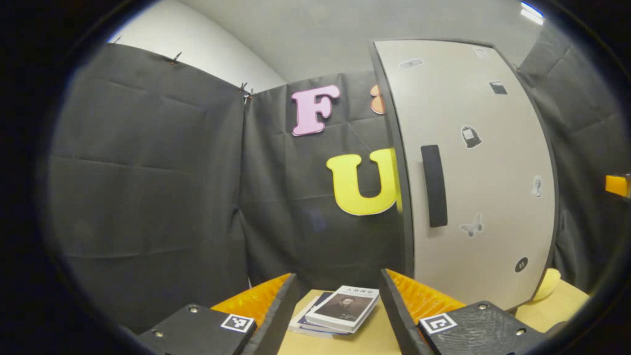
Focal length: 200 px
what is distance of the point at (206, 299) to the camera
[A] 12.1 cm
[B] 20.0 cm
B

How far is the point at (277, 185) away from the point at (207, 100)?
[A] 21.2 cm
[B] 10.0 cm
A

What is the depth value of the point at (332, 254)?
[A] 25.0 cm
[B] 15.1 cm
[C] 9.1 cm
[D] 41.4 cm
A

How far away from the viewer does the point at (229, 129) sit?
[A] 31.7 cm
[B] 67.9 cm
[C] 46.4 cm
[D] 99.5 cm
A

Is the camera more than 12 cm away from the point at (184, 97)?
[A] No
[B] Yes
B

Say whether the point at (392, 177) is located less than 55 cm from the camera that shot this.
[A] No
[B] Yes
B

